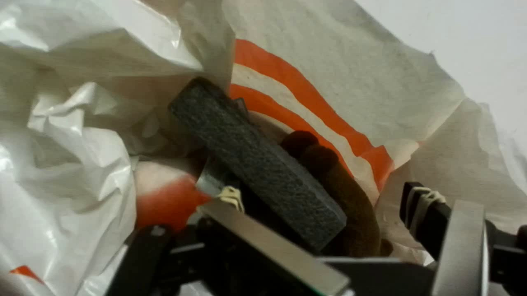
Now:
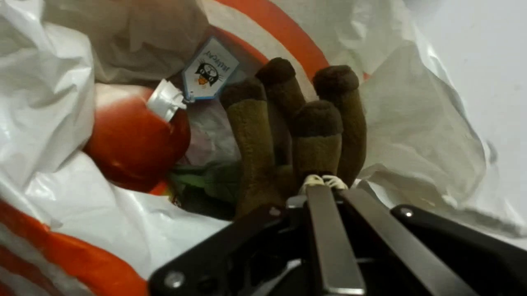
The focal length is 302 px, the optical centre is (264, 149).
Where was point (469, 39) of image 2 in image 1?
[509, 143]
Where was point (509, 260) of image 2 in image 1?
on the gripper
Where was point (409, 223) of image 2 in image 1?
on the gripper
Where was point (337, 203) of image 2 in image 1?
on the gripper
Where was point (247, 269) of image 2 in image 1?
on the gripper
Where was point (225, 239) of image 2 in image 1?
on the gripper
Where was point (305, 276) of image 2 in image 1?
on the gripper
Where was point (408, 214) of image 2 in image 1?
on the gripper
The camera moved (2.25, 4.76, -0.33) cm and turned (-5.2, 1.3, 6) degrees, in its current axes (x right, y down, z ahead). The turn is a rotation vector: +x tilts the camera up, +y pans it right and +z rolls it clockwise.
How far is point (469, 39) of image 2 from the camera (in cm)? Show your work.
Same point in image 1: (509, 143)
Lens distortion: small
Corrected for the turn = (509, 143) rotated by (5.2, -1.3, -6) degrees = (497, 91)
Shift in y = 91 - 39 = 52 px
Pixels from centre = 91 - 149 = -58 px
Depth = (focal length * move down - pixels from centre * move ahead) / shift = (302 * 4.76 - (-58) * (-0.33)) / 52 = (1437.52 - 19.14) / 52 = 1418.38 / 52 = 27.3 cm
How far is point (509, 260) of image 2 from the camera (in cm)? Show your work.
Same point in image 1: it moves with the camera, so can't triangulate
Depth: about 9.4 cm
